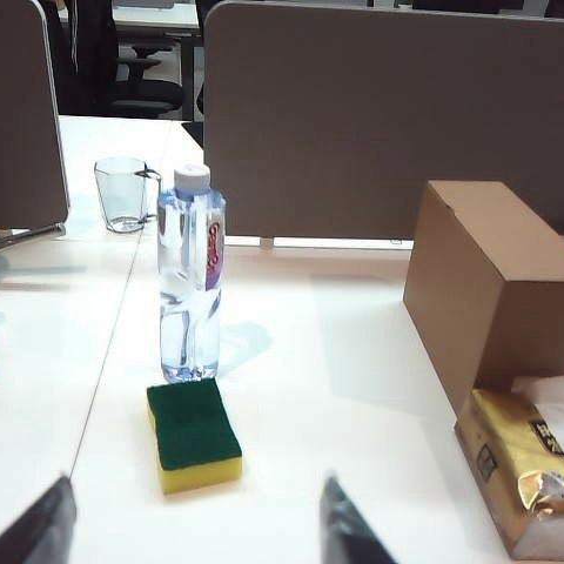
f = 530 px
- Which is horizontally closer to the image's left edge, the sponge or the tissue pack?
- The sponge.
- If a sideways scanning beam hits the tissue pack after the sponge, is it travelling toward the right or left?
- Right.
